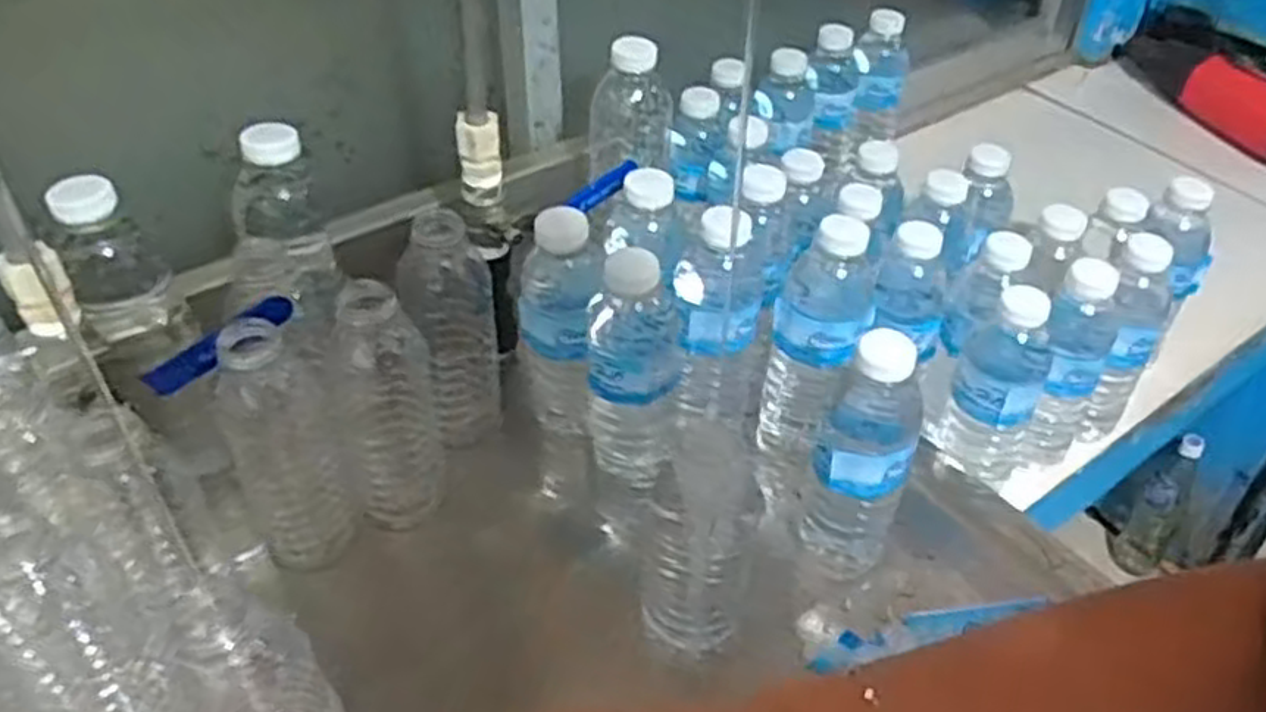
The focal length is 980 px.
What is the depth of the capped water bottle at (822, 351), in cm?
65.5
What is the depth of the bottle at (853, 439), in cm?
57.6
